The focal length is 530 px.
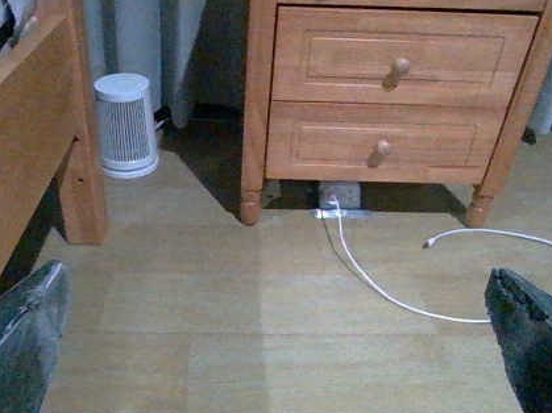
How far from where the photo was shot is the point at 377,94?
2.709 ft

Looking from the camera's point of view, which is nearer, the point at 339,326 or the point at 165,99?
the point at 339,326

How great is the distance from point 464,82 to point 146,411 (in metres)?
0.652

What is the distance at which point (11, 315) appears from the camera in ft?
0.259

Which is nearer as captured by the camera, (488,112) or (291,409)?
(291,409)

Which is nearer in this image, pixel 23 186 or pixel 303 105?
pixel 23 186

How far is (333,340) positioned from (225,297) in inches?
6.81

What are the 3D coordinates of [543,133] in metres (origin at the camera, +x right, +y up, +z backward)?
(0.643, 0.178, -1.313)

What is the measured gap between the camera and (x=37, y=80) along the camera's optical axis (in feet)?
1.820

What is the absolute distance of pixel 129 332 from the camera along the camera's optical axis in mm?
749

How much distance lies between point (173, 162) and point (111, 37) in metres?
0.302

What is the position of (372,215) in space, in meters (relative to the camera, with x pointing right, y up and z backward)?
(0.181, -0.015, -1.023)

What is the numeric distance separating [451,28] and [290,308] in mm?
475

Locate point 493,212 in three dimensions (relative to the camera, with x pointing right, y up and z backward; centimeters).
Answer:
(42.0, -1.0, -106.0)

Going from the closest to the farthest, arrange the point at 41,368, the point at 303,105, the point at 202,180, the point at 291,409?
the point at 41,368 < the point at 291,409 < the point at 303,105 < the point at 202,180

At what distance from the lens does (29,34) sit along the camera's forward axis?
22.57 inches

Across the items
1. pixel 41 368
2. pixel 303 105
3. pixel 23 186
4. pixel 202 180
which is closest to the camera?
pixel 41 368

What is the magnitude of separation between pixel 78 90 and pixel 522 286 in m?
0.703

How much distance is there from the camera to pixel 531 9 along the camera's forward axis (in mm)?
757

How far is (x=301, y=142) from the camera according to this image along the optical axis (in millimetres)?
876

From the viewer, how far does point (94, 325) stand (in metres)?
0.753

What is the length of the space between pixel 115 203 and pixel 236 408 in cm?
49.6

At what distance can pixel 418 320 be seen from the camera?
2.666 ft
